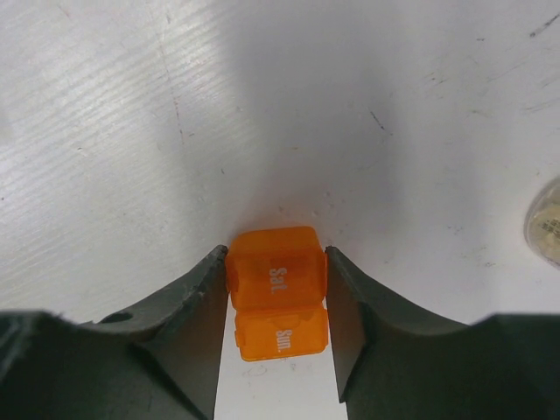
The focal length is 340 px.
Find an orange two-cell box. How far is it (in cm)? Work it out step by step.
Position in the image: (276, 266)
Opposite edges: (272, 229), (285, 356)
Size in pixels = sqrt((285 - 272)^2 + (356 - 229)^2) = 128 px
Actual size: about 5.3 cm
Distance = focal length * actual size / size in pixels = 340 * 5.3 / 128 = 14.1 cm
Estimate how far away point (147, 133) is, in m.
0.132
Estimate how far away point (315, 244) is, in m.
0.133
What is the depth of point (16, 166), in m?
0.134
